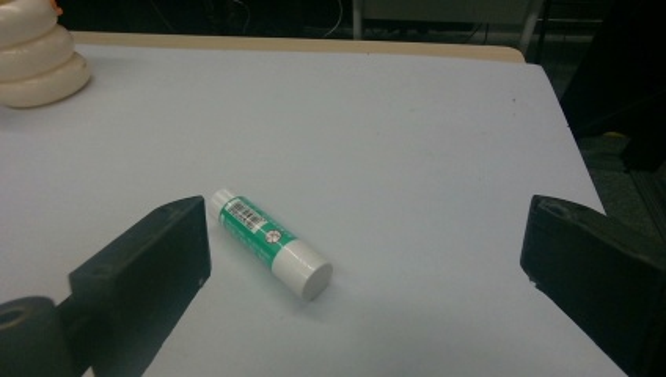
A gripper closing on the green-and-white glue stick at pixel (x=299, y=266) needs an opening of about 2 centimetres.
